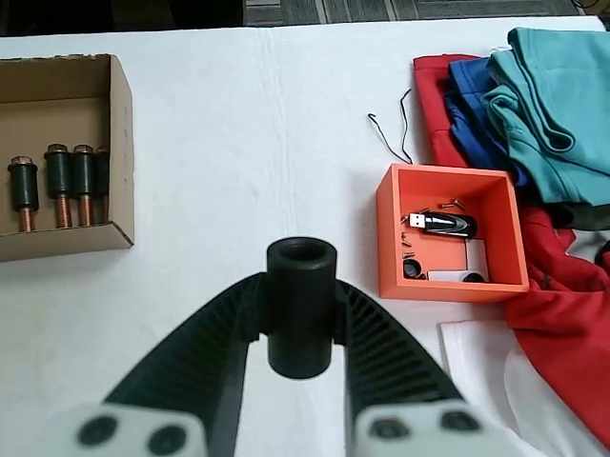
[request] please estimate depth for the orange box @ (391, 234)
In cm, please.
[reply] 33.8cm
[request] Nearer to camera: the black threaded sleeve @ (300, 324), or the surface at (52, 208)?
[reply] the black threaded sleeve @ (300, 324)
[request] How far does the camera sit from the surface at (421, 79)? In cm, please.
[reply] 43.5cm
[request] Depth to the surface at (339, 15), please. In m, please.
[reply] 1.374m
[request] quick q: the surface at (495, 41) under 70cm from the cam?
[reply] yes
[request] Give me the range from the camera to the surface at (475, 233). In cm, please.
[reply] 37.9cm
